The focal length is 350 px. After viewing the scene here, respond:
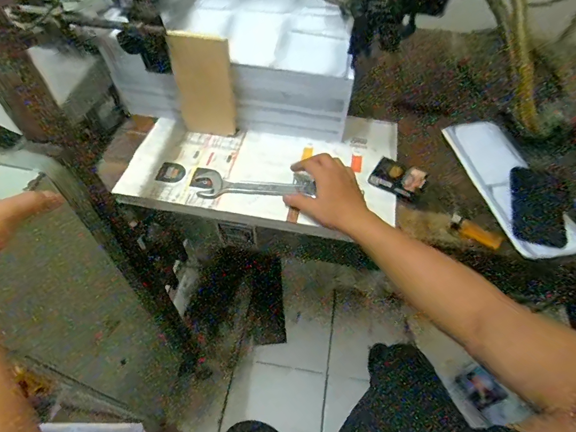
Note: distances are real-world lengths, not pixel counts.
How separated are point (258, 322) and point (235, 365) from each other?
0.151m

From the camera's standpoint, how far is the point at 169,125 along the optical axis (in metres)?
0.710

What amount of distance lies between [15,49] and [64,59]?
66mm

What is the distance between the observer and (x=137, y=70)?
2.096ft

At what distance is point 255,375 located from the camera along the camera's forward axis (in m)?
1.102

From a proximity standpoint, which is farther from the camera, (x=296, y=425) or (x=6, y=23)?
(x=296, y=425)

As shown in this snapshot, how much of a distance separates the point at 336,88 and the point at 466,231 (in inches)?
12.62

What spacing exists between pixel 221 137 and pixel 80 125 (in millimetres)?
245

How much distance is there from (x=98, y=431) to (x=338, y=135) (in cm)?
85.2

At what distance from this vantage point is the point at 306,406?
1069mm

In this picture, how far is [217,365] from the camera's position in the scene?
3.607ft

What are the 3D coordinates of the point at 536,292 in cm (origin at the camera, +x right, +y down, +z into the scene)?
(39.9, 12.2, 55.9)

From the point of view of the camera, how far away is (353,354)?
3.636 ft

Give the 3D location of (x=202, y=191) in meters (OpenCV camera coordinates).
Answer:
(-0.147, -0.042, 0.600)

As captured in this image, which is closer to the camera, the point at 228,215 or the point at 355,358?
the point at 228,215

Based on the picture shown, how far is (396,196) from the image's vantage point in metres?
0.606

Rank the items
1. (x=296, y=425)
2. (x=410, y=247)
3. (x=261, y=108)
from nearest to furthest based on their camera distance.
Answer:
(x=410, y=247), (x=261, y=108), (x=296, y=425)

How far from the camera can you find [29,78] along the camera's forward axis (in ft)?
1.870

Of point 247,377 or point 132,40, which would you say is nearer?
point 132,40

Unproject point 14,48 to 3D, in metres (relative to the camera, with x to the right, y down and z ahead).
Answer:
(-0.427, -0.262, 0.551)

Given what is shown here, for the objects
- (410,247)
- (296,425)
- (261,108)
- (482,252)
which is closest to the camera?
(410,247)

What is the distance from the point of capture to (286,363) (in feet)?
3.648

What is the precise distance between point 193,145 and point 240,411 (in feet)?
2.727
